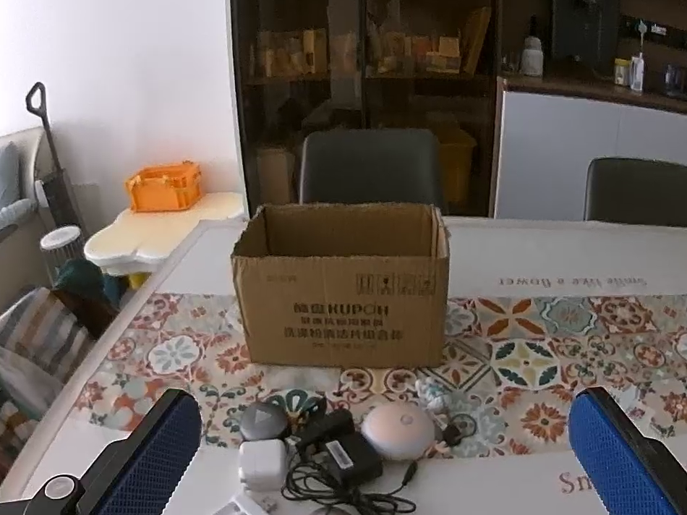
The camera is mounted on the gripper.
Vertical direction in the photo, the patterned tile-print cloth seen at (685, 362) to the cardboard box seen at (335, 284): up.
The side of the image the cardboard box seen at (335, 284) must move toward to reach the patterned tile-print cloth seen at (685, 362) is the right.
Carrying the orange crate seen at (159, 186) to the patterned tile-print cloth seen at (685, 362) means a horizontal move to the right in the frame.
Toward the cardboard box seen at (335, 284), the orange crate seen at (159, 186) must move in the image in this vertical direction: down.
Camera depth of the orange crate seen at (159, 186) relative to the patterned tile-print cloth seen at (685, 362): farther.
